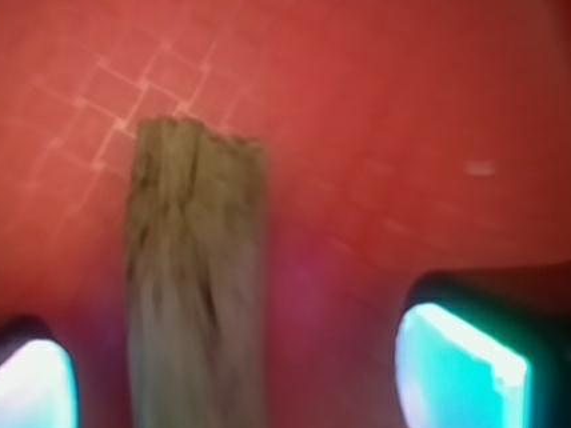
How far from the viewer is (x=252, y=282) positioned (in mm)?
69

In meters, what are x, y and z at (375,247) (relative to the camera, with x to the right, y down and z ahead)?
(0.017, 0.006, 0.085)

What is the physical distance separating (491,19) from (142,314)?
0.287 feet

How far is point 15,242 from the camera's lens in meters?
0.069

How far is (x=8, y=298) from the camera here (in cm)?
6.8

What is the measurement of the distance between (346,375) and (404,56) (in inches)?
2.41

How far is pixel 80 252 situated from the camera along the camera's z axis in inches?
2.81

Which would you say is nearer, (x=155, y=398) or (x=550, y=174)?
(x=155, y=398)

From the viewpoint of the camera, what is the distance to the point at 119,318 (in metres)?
0.073

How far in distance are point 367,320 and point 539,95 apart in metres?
0.059

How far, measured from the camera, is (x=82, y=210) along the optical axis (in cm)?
7.1

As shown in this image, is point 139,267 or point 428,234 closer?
point 139,267

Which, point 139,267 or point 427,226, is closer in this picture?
point 139,267

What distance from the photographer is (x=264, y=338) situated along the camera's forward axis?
80mm

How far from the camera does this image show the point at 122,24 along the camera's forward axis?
0.072m

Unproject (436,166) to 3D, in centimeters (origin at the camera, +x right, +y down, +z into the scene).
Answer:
(2.9, -0.9, 8.7)

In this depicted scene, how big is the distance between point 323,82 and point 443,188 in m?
0.031

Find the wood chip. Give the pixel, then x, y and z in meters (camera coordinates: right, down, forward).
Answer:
(198, 300), at (-0.013, 0.013, 0.065)
